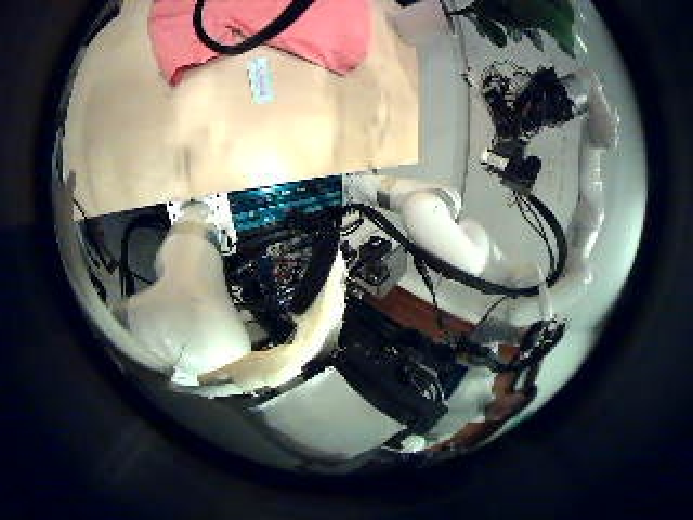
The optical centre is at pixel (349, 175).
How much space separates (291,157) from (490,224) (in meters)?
1.248

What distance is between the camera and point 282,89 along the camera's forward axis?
303 mm

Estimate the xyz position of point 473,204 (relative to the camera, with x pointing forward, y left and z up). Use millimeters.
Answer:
(937, -845, -198)

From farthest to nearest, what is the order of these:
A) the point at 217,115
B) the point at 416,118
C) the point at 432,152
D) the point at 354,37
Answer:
the point at 432,152 > the point at 416,118 > the point at 354,37 > the point at 217,115

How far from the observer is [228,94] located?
235mm

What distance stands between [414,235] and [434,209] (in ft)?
0.186

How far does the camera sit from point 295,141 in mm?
345

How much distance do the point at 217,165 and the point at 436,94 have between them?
1255mm

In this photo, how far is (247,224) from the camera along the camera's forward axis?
341 mm

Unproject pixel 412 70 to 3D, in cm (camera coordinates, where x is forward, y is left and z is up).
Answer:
(61.7, -28.0, 46.4)

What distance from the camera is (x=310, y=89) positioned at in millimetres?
345

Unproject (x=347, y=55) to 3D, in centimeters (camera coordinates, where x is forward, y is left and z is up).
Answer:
(35.9, 0.4, 30.6)

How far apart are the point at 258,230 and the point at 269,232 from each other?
29 mm

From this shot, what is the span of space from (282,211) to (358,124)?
0.315 metres

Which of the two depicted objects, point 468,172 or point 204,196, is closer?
point 204,196

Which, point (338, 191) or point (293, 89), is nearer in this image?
point (293, 89)

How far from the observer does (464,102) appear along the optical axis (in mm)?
870

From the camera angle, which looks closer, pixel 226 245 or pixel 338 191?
pixel 226 245

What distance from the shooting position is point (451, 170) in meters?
1.021

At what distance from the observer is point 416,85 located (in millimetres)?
653

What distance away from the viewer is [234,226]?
0.317 metres

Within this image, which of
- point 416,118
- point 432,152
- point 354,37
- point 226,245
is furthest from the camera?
point 432,152

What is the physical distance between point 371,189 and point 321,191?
14.3 centimetres
